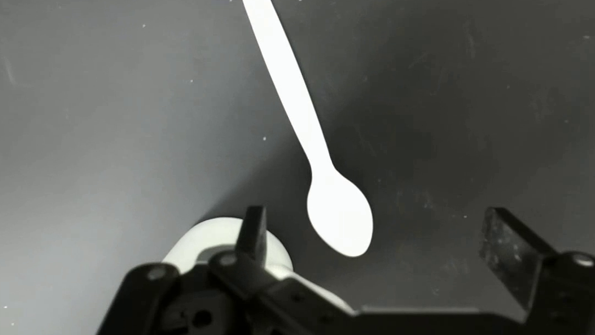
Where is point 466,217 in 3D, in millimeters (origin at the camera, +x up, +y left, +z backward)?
(-26, -86, -205)

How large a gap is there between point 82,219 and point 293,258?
0.407ft

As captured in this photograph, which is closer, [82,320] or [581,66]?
[581,66]

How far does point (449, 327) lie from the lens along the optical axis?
90 millimetres

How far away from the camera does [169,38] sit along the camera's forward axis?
186 millimetres

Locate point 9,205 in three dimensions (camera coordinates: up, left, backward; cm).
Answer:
(-2.2, 16.7, -23.6)

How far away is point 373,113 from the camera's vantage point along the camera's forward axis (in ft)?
0.620

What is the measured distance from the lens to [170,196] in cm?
22.1

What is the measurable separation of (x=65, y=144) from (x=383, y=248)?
0.588 ft

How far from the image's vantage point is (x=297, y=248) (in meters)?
0.224

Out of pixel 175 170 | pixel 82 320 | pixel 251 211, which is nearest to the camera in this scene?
pixel 251 211

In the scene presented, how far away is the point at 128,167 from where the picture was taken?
216mm

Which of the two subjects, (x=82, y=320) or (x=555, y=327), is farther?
(x=82, y=320)

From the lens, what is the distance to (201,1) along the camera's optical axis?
0.178 meters

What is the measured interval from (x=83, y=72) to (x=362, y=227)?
0.159m

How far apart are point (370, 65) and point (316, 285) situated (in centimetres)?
12.8

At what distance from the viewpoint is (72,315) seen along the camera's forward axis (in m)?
0.267

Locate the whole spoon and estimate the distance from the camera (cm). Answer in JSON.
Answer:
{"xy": [291, 89], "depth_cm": 18.9}
